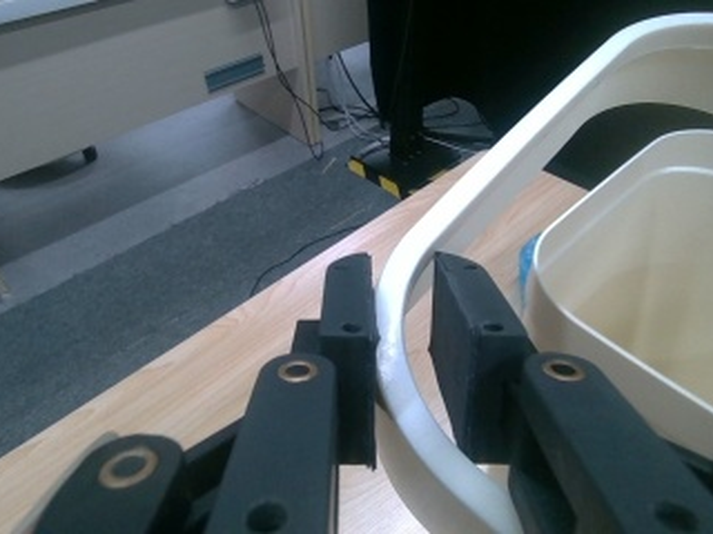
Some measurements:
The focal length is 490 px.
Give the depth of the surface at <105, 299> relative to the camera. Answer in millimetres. 1351 millimetres
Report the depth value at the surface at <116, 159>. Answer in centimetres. 184.5 centimetres
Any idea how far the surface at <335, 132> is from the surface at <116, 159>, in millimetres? 849 millimetres
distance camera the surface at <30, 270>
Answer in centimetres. 143.9 centimetres
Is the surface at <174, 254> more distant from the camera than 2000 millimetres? nope
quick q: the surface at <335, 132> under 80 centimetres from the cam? nope
